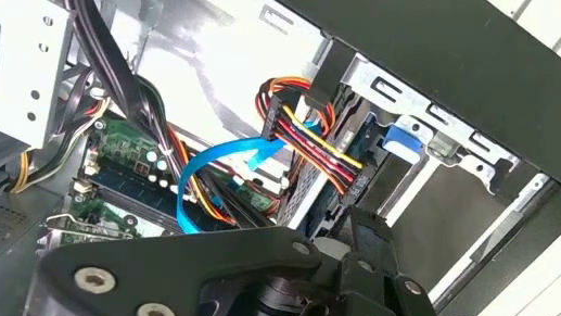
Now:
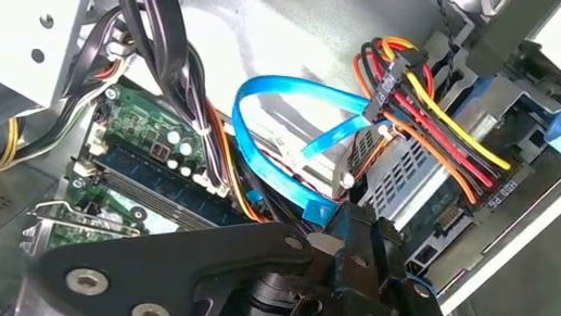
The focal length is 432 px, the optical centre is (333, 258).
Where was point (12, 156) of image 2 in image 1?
[25, 180]
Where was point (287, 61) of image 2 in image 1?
[238, 88]
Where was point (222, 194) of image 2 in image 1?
[194, 200]
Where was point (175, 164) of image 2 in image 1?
[154, 178]
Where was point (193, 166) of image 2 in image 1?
[170, 179]
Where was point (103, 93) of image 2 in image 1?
[93, 125]
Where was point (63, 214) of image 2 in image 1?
[70, 225]
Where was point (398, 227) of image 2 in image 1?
[301, 215]
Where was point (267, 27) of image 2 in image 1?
[219, 62]
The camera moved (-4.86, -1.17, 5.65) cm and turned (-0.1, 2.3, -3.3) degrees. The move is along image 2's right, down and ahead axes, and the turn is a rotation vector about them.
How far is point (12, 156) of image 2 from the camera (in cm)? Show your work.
In image 1: (25, 180)
Lens distortion: small
With the camera's turn undone = (25, 180) rotated by (0.1, -2.3, 3.3) degrees = (3, 158)
Parallax in x = 3 - 12 = -9 px, too small to triangulate
Estimated depth ≈ 26.7 cm
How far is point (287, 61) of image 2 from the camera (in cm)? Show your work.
In image 1: (238, 88)
Lens distortion: small
With the camera's turn undone = (238, 88) rotated by (0.1, -2.3, 3.3) degrees = (230, 80)
Parallax in x = 230 - 287 = -57 px
Pixels from centre = 230 - 333 = -103 px
Depth = (focal length × move right - pixels from centre × move ahead) / parallax = (432 × (-4.86) - (-103) × 5.65) / (-57) = (-2099.52 - (-581.95)) / (-57) = -1517.57 / (-57) = 26.6 cm
